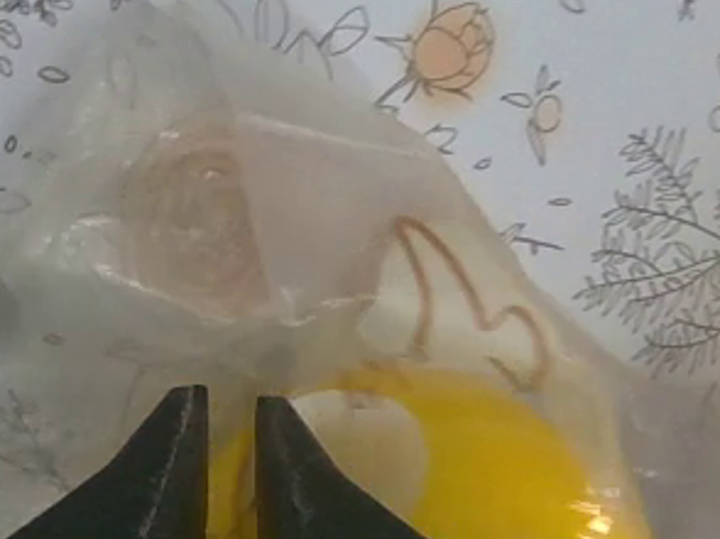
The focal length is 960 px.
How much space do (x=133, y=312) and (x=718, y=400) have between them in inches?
6.86

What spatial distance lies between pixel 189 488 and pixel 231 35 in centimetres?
7.9

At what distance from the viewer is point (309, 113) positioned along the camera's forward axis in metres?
0.174

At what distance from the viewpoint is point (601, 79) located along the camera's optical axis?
21.3 cm

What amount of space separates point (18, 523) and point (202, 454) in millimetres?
49

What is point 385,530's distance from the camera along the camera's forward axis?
91mm

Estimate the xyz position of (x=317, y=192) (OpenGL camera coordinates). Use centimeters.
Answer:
(-0.8, 1.4, -17.9)

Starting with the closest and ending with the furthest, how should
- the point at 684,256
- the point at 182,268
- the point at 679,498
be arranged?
the point at 182,268 → the point at 684,256 → the point at 679,498

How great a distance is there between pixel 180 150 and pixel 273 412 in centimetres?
5.3

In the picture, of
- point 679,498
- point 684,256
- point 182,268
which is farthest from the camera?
point 679,498

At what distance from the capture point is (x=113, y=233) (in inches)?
6.25

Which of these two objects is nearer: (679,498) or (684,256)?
(684,256)

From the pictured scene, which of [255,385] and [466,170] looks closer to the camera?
[255,385]

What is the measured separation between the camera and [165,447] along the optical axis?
0.115m

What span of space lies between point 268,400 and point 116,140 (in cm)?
5.1

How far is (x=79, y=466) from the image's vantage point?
0.167 meters

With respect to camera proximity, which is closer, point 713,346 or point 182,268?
point 182,268

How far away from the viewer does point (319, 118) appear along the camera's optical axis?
6.92 inches

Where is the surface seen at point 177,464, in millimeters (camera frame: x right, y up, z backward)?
(-21, -23, -110)

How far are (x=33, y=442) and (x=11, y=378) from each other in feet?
0.043

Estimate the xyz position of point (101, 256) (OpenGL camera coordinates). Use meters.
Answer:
(-0.044, 0.002, -0.159)

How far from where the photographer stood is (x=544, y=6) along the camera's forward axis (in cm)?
19.9

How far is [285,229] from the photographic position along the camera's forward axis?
0.177m
